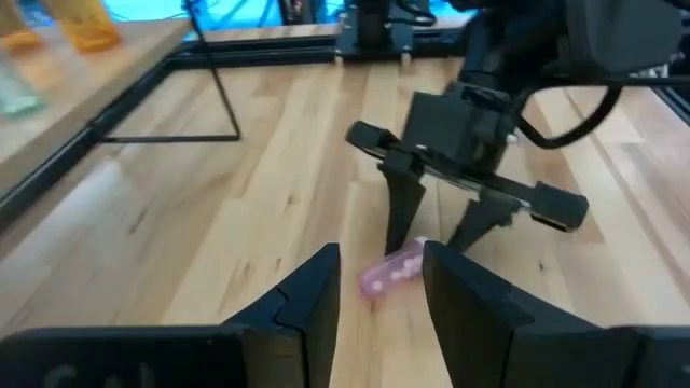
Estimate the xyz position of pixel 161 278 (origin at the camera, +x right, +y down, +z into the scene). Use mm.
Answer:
(-164, 71, 304)

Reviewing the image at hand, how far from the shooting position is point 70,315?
28.6cm

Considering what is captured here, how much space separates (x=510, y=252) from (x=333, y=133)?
249 millimetres

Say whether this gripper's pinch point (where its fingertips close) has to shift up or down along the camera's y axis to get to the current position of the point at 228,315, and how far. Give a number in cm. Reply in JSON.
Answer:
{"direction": "down", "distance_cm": 7.4}

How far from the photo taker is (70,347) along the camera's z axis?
36mm

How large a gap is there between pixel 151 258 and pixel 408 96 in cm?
36.9

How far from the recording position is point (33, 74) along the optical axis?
0.274 metres

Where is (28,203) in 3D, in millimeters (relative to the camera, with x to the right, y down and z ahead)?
(-363, 7, 392)

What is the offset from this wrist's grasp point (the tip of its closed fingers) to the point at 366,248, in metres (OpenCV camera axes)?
(0.005, 0.026, 0.197)

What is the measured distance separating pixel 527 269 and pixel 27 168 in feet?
1.122

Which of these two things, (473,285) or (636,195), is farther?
(636,195)

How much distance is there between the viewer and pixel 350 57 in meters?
0.565

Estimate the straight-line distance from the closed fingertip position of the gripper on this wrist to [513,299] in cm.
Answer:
4.7

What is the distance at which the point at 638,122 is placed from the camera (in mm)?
396

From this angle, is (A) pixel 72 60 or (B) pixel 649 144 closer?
(A) pixel 72 60

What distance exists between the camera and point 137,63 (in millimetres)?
279

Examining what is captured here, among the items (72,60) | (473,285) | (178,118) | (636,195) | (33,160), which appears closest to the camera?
(473,285)

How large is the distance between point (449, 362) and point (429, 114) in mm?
151

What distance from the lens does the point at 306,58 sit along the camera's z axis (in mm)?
593

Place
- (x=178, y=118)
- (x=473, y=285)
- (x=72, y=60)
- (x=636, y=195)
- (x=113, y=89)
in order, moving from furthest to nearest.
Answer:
1. (x=178, y=118)
2. (x=636, y=195)
3. (x=72, y=60)
4. (x=113, y=89)
5. (x=473, y=285)

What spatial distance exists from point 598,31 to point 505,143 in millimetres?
88

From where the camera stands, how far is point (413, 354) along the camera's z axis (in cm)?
23.8

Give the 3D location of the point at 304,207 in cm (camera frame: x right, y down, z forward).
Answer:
(-4.4, 1.0, 34.9)

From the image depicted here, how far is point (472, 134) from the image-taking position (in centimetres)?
19.9

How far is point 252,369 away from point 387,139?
25.8cm

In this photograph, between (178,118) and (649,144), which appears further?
(178,118)

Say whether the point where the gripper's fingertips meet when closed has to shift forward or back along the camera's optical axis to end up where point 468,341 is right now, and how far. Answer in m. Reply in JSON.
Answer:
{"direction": "back", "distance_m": 0.036}
